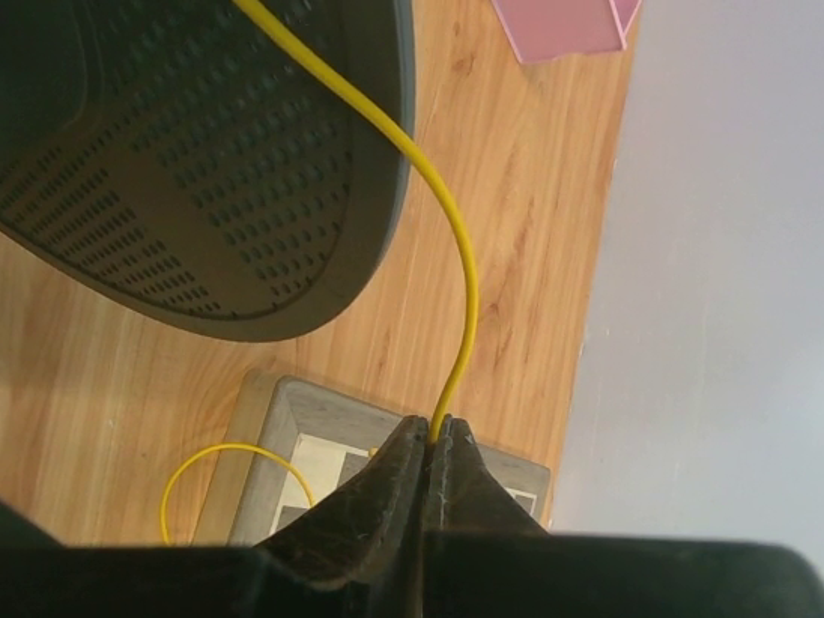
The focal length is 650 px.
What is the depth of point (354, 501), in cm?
9.4
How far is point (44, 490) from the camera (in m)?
0.227
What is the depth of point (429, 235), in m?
0.384
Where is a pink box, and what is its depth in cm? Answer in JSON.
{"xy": [557, 29], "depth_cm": 40.3}
